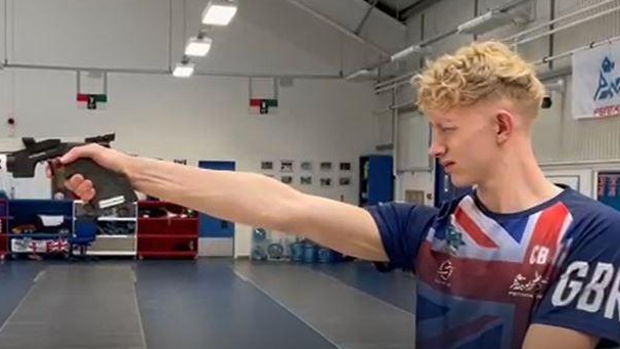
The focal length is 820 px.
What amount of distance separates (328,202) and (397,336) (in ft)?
26.4

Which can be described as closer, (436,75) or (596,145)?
(436,75)

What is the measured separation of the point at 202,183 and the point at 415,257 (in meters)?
0.52

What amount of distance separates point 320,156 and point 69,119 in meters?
6.05

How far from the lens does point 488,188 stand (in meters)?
1.64

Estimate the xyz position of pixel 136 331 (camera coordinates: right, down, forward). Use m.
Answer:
(-2.03, 1.84, 9.75)

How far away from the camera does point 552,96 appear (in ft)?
39.8

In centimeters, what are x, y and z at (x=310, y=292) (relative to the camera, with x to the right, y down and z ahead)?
(1, 197, 1377)

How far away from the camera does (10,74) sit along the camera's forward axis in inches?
755

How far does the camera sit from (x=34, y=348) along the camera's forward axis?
8557 millimetres

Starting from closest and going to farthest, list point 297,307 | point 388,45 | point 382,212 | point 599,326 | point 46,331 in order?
point 599,326 < point 382,212 < point 46,331 < point 297,307 < point 388,45

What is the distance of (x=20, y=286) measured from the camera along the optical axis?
13.8 m

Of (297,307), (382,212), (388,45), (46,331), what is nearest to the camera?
(382,212)

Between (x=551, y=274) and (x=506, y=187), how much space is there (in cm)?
21

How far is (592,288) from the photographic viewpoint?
4.73ft

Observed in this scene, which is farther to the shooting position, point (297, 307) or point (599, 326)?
point (297, 307)

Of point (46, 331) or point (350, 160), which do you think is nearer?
point (46, 331)

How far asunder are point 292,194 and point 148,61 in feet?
60.1

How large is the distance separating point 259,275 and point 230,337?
670 cm

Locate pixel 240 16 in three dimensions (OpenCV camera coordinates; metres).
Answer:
(-1.67, -3.83, 20.01)

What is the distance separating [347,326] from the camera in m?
10.4

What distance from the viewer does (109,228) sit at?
1929cm

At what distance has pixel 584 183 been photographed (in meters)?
11.3
